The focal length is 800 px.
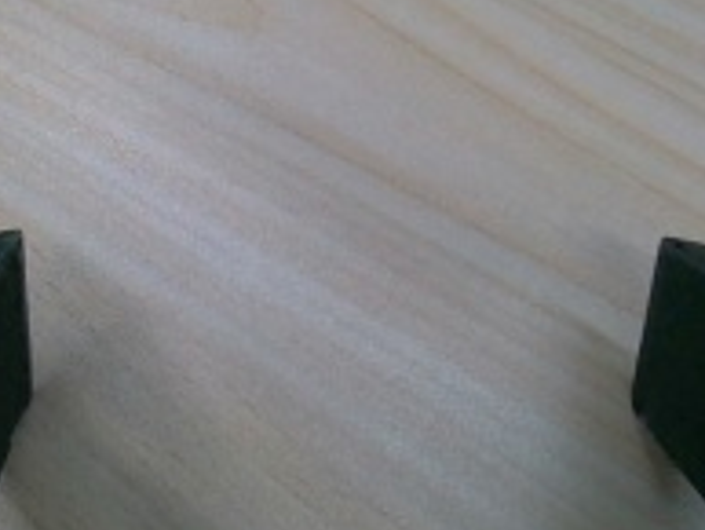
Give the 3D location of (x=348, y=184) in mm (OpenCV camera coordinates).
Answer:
(-1, -12, 120)

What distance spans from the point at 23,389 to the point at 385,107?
6.9 centimetres

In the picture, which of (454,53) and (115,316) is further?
(454,53)

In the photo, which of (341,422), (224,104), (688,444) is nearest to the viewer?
(688,444)

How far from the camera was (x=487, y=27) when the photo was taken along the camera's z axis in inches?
5.38

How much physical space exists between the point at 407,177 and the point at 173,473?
5.5 cm

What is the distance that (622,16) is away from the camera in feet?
0.462

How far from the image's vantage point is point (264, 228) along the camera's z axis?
0.116 meters

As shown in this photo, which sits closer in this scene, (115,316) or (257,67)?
(115,316)

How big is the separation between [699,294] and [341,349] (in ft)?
0.149

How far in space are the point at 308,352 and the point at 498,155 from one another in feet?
0.144

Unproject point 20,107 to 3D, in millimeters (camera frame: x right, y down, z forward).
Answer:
(-53, -25, 120)

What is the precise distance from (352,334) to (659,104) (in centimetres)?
6.5

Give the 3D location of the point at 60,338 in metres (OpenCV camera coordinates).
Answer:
(-0.040, 0.010, 0.105)

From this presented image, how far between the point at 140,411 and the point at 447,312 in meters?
0.044

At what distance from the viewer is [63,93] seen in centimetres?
12.2

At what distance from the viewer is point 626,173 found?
0.415ft

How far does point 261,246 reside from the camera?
0.374 feet

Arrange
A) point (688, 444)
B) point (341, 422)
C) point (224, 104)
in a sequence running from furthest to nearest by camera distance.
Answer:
1. point (224, 104)
2. point (341, 422)
3. point (688, 444)

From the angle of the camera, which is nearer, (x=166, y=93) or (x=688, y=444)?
(x=688, y=444)

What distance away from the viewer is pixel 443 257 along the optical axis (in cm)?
11.7

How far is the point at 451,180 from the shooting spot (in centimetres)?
12.3

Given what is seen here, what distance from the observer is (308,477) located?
101 mm
